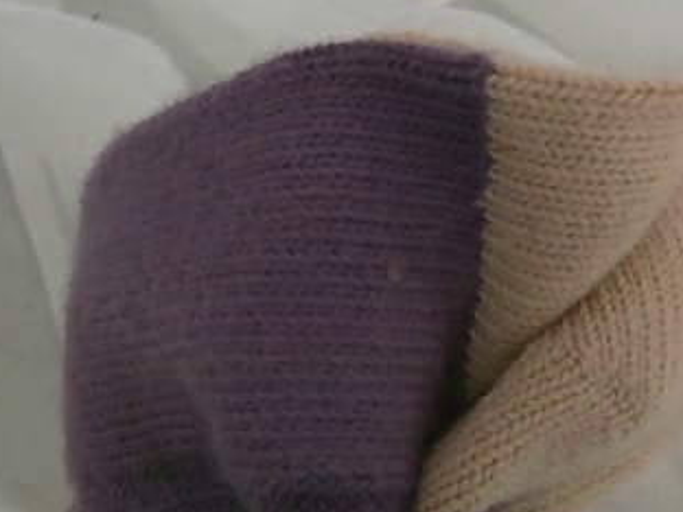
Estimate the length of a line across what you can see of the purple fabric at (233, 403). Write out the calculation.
Actual size ≈ 4.1 cm
Edges: (65, 389), (443, 422)
Size in the image = sqrt((443 - 65)^2 + (422 - 389)^2) = 379 px
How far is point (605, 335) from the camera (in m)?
0.083
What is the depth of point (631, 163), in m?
0.076
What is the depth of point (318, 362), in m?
0.077
